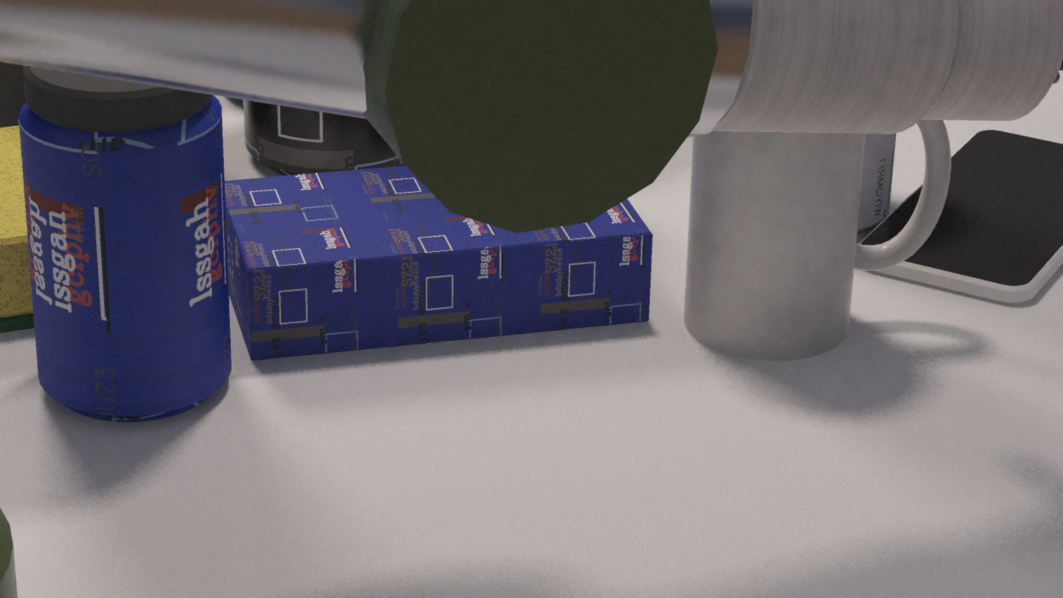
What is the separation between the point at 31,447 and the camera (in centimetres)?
90.3

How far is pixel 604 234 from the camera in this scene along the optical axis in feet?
3.222

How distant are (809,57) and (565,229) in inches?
8.83

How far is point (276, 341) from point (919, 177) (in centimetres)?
33.2

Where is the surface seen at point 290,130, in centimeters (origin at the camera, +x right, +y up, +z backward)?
(-10.6, 7.4, -110.5)

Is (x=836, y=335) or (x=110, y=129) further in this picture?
(x=836, y=335)

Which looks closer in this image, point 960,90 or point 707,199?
point 960,90

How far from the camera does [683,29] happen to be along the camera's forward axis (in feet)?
2.406

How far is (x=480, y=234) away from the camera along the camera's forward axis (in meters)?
0.980

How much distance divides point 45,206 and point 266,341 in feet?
0.377

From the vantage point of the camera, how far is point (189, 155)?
881mm

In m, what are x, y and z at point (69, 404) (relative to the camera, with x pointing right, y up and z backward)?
(-0.168, -0.039, -0.917)

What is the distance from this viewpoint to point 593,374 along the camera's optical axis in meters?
0.961

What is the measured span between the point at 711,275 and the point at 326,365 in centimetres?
15.2

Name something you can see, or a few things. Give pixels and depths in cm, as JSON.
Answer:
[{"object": "phone", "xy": [989, 221], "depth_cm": 107.5}, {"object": "box", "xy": [414, 267], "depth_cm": 96.5}]

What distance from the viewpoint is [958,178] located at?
1.116m

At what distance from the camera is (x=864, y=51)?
30.92 inches

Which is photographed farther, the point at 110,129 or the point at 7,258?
the point at 7,258
